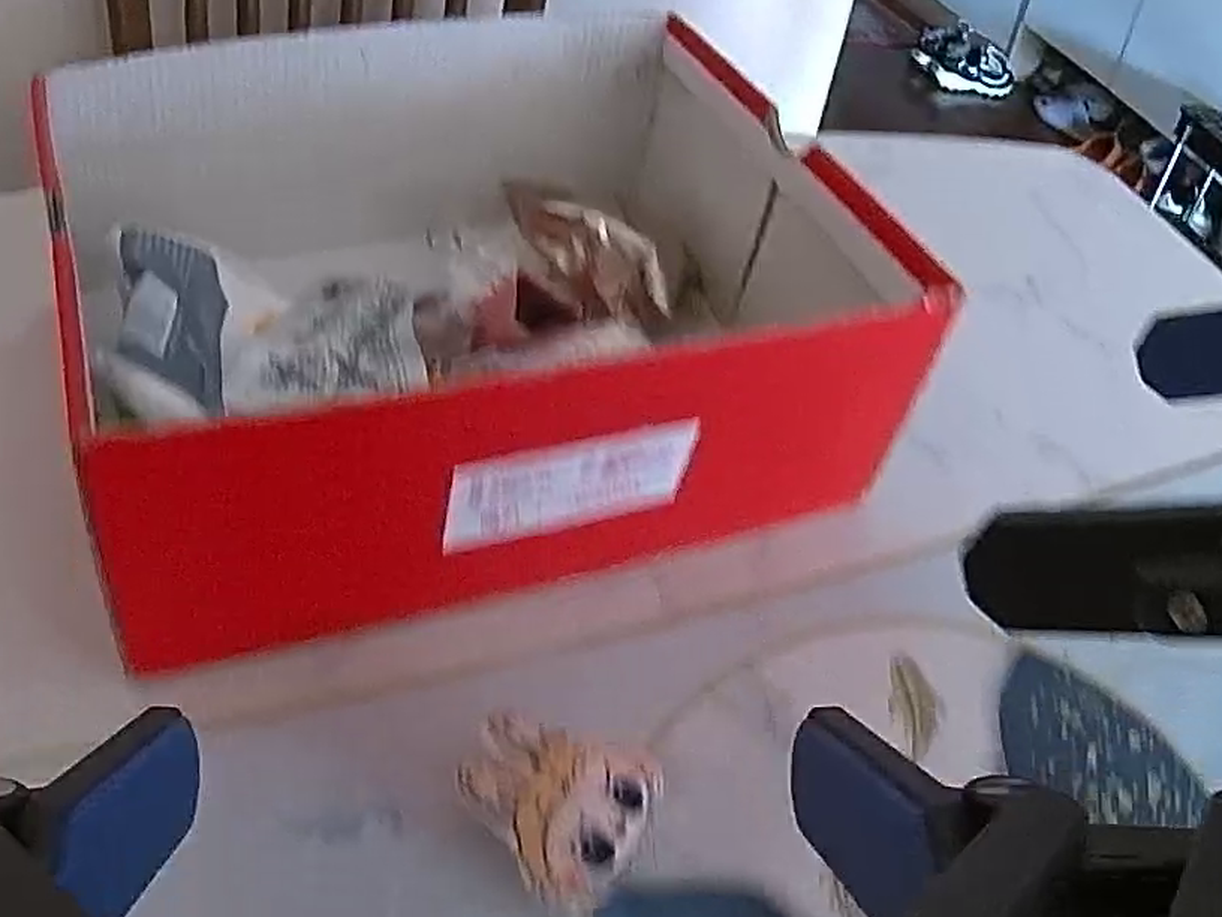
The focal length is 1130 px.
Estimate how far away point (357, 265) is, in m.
0.486
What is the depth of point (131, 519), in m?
0.275
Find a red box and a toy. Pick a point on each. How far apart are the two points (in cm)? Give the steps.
Red box: at (238, 535), depth ≈ 29.6 cm
Toy: at (563, 800), depth ≈ 29.2 cm
Gap in the image plane ≈ 11.3 cm
Depth gap = 29.6 − 29.2 = 0.4 cm
Straight-line distance = √(gap in the image plane² + depth gap²) = √(11.3² + 0.4²) = 11.3 cm
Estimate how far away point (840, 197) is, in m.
0.387
